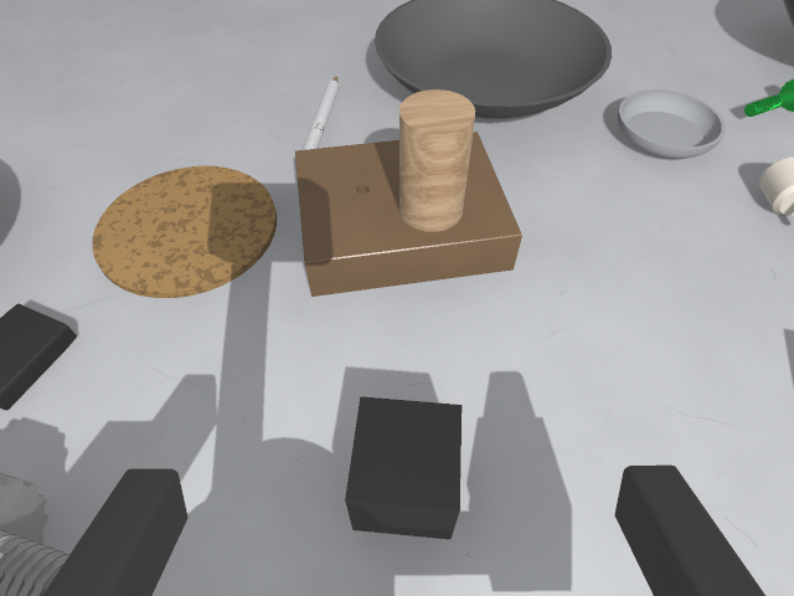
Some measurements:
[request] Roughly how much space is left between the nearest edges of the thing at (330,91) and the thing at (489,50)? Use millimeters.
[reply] 33 mm
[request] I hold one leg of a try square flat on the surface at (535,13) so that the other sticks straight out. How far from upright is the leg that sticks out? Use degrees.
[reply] 50 deg
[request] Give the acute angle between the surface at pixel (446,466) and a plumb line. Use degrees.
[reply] 90 deg
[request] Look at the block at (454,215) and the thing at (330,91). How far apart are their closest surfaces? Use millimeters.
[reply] 9 mm
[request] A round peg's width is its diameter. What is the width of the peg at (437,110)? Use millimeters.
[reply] 29 mm
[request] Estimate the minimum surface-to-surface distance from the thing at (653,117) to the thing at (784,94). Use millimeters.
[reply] 25 mm
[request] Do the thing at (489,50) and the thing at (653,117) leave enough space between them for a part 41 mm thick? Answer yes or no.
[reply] no
